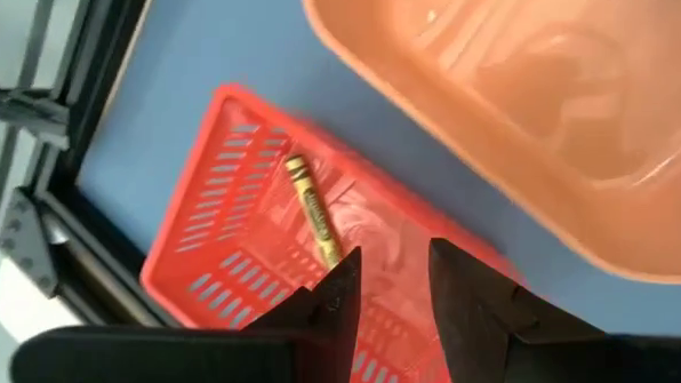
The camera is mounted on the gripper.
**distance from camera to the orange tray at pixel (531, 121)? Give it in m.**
That's 0.153 m.

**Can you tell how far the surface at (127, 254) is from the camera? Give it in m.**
It's about 0.259 m away.

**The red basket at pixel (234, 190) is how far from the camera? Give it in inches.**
Its depth is about 7.5 in.

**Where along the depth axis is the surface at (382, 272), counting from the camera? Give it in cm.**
I'd estimate 19.7 cm.

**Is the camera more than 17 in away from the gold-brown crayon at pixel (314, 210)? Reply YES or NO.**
NO

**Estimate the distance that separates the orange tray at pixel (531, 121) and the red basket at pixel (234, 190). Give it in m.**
About 0.142 m, straight-line.

